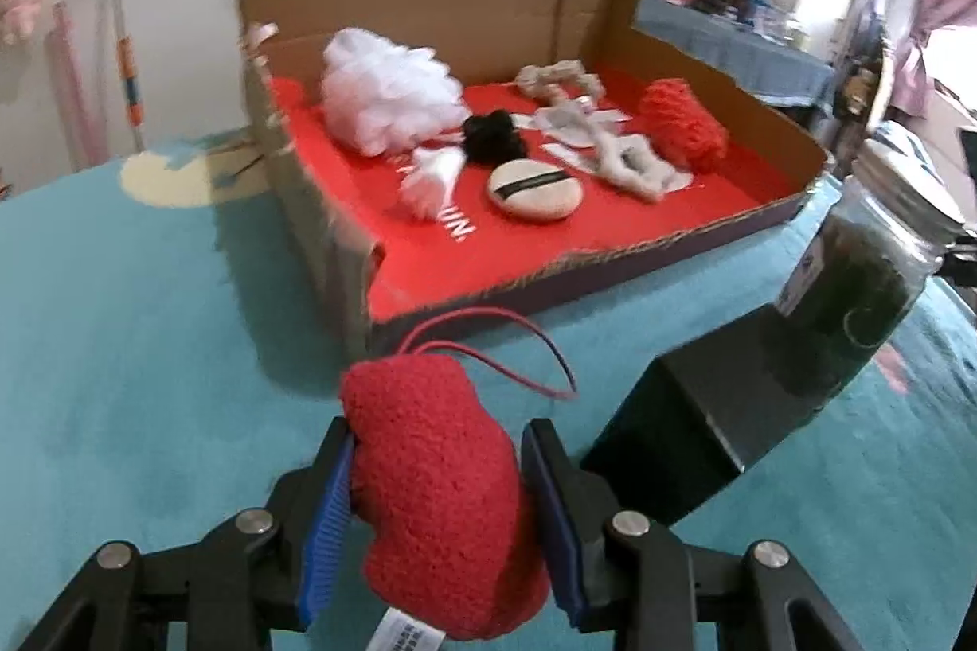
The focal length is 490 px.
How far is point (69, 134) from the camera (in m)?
0.959
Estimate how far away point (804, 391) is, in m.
0.117
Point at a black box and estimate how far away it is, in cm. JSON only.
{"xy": [678, 433], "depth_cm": 11.6}
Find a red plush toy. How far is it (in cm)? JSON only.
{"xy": [439, 489], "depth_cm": 9.3}
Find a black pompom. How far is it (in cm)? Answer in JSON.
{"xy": [493, 136], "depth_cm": 28.4}
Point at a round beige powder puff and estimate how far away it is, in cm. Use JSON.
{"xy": [533, 194], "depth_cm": 26.0}
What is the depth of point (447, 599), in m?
0.083
